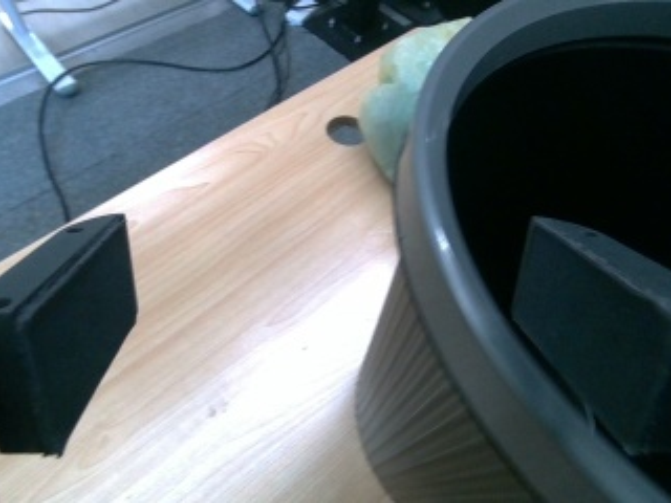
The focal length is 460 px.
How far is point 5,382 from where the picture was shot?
0.063 m

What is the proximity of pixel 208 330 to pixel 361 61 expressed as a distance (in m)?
0.417

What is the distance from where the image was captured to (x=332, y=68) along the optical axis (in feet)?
5.200

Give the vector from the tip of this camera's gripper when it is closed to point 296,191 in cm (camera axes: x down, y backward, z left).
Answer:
(-5.9, -37.5, 3.8)

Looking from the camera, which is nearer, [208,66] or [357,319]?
[357,319]

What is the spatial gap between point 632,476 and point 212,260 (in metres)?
0.377

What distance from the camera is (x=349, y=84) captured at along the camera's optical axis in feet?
1.912

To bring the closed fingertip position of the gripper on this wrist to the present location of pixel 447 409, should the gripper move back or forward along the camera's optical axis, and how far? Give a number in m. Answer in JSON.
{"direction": "forward", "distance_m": 0.067}

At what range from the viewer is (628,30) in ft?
0.738

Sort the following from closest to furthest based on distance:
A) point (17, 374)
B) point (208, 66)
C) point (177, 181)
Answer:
1. point (17, 374)
2. point (177, 181)
3. point (208, 66)

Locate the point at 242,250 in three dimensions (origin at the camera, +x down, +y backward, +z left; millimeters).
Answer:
(-1, -437, 91)

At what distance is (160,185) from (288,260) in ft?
0.533

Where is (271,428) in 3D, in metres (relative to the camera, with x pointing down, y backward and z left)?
(0.139, -0.354, 0.051)

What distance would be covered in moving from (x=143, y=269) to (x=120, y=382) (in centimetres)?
10.6

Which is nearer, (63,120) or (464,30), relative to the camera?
(464,30)

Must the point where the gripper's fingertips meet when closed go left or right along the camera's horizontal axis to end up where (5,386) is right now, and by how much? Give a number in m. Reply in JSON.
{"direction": "left", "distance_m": 0.045}

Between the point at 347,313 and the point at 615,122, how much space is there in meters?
0.248

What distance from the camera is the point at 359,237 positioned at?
460mm

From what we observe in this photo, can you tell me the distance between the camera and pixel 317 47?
5.373ft

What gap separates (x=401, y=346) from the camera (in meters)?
0.217

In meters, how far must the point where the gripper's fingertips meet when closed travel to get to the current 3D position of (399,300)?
0.118

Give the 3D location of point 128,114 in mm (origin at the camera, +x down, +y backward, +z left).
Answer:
(-429, -1369, 645)

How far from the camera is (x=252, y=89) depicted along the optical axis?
149.2 centimetres

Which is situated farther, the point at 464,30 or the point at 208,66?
the point at 208,66

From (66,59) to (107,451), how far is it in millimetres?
1579

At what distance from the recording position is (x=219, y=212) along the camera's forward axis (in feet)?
1.500

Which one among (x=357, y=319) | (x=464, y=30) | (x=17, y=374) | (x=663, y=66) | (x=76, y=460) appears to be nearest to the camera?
(x=17, y=374)
